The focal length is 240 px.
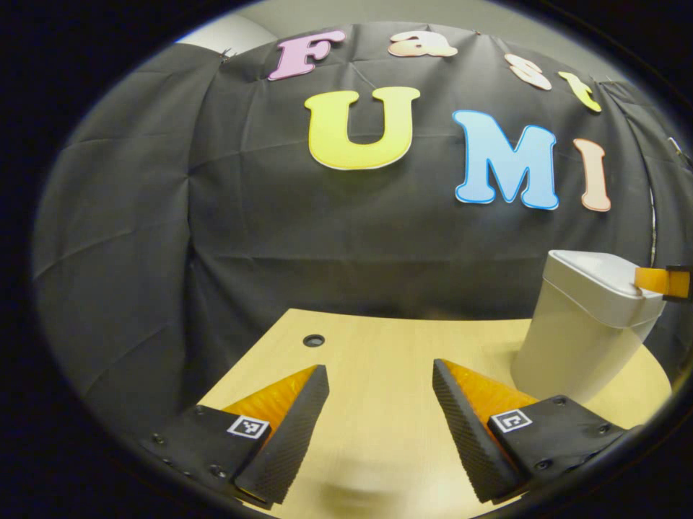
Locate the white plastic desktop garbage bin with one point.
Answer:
[574, 339]

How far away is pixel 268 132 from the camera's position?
63.0 cm

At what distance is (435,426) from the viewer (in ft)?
0.90

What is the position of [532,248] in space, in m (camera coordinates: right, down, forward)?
(0.554, -0.043, 0.529)

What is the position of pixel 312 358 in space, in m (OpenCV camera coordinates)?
(-0.086, 0.269, 0.505)

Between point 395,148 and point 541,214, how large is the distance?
0.49m

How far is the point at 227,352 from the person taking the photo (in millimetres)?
961

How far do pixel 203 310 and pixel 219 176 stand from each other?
0.65m

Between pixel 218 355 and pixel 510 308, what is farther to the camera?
pixel 218 355

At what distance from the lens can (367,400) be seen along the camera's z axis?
1.197 ft

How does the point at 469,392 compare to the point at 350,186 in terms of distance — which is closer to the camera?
the point at 469,392

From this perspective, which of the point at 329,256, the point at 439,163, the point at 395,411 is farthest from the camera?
the point at 329,256

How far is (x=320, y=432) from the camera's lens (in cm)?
29.1

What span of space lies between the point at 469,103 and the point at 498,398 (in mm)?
791

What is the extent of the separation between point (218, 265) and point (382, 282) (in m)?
0.64

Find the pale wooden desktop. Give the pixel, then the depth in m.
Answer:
(376, 347), 0.536 m

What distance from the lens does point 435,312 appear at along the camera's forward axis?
2.150ft

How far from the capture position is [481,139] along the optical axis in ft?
1.63

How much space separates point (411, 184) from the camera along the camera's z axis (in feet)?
1.90
